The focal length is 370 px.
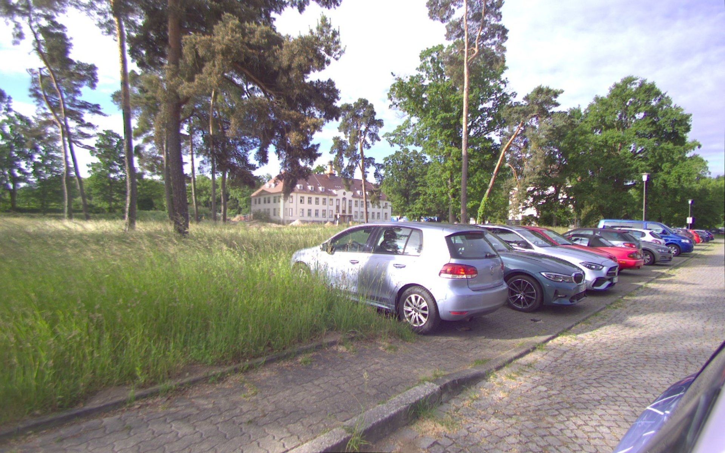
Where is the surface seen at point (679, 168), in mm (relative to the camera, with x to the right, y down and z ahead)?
(50223, -8105, 58462)

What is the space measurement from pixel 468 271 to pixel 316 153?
263 inches

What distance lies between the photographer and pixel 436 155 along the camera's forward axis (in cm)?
5358

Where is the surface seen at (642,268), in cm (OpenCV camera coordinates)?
(1039, 161, 1368)

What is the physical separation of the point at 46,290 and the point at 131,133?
5080 centimetres

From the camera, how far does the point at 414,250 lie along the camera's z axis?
210 inches

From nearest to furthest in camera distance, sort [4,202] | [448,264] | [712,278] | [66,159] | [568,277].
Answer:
[448,264] < [568,277] < [712,278] < [66,159] < [4,202]

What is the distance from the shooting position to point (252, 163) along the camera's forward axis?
50.7 metres

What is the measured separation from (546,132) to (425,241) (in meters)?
48.9

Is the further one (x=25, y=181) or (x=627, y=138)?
(x=25, y=181)

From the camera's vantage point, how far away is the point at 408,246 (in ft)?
17.8

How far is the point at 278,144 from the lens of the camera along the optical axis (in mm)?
10689

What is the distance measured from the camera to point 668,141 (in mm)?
60496

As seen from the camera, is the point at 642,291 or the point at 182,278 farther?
the point at 642,291

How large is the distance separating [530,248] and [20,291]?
7867 mm

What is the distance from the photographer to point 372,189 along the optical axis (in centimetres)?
6398

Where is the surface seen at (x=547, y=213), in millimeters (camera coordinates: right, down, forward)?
(35220, -1489, 69479)

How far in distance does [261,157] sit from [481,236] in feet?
31.3

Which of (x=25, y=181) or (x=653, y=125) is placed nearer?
(x=653, y=125)

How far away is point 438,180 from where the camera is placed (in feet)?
180

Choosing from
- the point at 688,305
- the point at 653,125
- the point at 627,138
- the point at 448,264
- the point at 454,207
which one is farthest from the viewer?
the point at 627,138

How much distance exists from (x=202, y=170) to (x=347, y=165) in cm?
5183

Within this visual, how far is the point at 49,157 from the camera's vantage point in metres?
80.0
